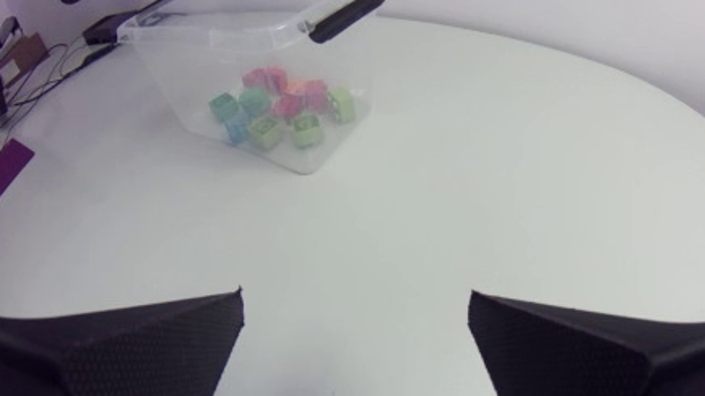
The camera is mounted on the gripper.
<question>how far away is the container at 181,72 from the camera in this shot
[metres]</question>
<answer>0.35 metres</answer>
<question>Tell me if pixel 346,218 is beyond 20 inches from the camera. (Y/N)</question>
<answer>N</answer>
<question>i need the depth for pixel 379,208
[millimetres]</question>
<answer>350 millimetres</answer>
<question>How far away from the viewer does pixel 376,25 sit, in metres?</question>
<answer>0.63 metres</answer>
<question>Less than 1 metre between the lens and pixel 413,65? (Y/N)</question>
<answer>Y</answer>
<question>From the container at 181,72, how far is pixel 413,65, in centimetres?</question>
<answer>33 centimetres</answer>
